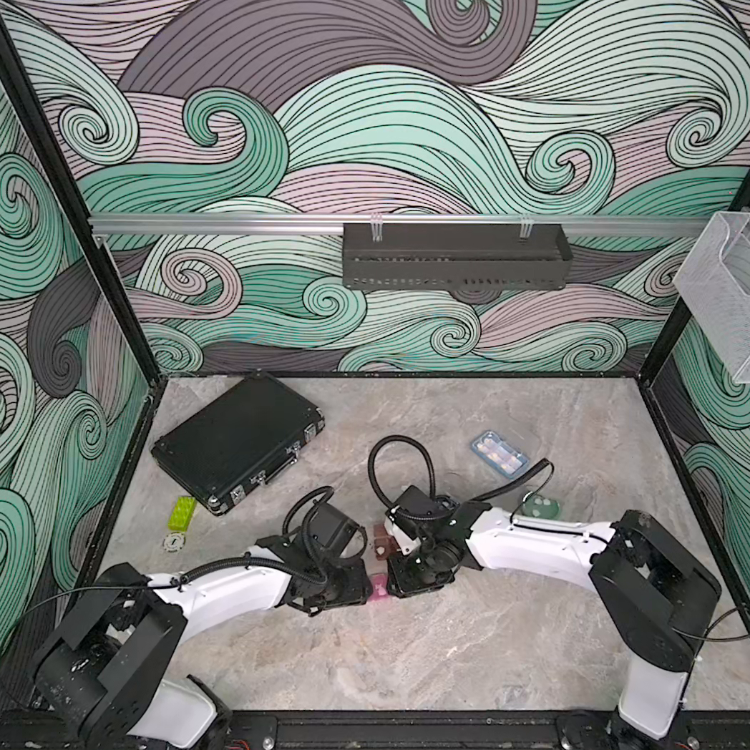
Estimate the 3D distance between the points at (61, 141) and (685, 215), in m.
1.12
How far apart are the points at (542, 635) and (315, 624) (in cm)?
37.5
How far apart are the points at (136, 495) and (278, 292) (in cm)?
50.8
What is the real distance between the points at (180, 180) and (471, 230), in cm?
53.5
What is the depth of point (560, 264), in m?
0.94
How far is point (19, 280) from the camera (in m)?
0.82
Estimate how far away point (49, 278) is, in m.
0.90
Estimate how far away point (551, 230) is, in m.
0.96
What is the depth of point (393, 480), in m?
1.05
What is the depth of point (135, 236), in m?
1.01
